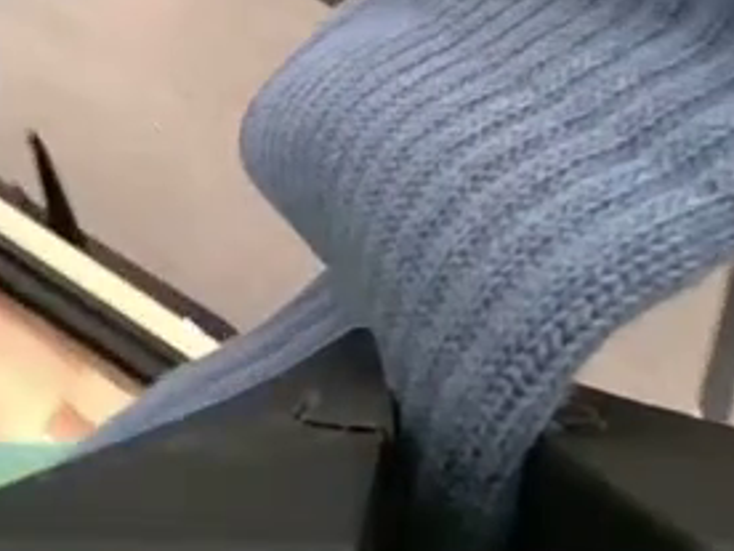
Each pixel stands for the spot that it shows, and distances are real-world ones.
The distance from point column 623, row 240 to point column 700, row 94 is 2 centimeters.
The grey-blue ribbed cloth located at column 628, row 139 lies at roughly 8 centimeters from the camera.
The range from the camera to point column 682, row 166 is 8 centimeters.
Measured from the camera, point column 700, row 94 is 8 centimeters away.
The camera is separated from point column 514, row 238 by 8 centimeters.
In this image, the depth of point column 642, row 243 is roughly 7 centimeters.
A string stretched from point column 503, row 310 to point column 682, row 166 would measure 2 centimeters.
